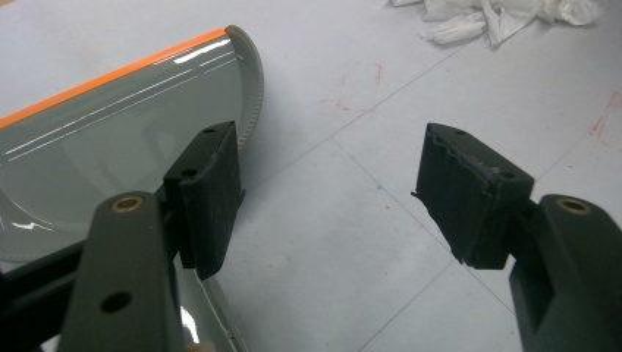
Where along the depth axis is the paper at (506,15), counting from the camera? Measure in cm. 23.3 centimeters.
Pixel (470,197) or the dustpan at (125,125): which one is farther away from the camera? Probably the dustpan at (125,125).
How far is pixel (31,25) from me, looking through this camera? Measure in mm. I'd say 260 millimeters.
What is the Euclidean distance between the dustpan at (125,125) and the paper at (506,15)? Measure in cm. It's about 27.8 centimeters.
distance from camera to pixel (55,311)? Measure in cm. The camera is 6.3 centimeters from pixel (55,311).
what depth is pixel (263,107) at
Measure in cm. About 20.3 centimeters.
